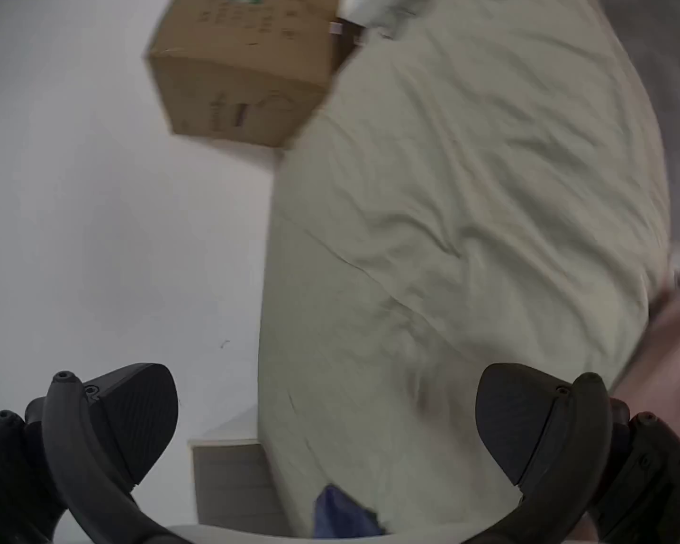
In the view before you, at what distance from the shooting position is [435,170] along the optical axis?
29.1 cm

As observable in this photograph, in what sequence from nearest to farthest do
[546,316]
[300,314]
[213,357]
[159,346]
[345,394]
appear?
[546,316] → [345,394] → [300,314] → [159,346] → [213,357]

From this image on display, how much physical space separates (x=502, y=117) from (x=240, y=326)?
4.039ft

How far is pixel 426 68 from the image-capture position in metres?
0.28

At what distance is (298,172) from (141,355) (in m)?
1.07

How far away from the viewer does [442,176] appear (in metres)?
0.28

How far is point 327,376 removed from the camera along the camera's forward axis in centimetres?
52.4

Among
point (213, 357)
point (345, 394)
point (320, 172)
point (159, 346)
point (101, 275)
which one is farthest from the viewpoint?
point (213, 357)

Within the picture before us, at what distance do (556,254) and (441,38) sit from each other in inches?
11.76

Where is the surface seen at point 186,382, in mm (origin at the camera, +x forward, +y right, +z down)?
(1102, -724, 554)

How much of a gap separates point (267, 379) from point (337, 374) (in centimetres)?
63.8

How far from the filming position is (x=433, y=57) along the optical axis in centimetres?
26.4

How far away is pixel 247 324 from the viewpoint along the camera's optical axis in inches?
47.22

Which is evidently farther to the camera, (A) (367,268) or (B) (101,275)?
(B) (101,275)

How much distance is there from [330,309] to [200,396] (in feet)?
3.51

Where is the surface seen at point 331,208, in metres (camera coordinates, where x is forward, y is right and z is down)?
(0.525, -0.017, -0.127)

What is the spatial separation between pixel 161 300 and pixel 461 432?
117.3 centimetres

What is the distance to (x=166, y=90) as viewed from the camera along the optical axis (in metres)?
0.56

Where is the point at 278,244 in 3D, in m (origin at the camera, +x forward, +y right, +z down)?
(0.886, -0.207, -0.090)

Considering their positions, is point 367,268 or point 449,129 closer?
point 449,129

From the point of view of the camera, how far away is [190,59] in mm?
435

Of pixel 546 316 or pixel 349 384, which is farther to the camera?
pixel 349 384

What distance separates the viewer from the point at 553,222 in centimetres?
17.8
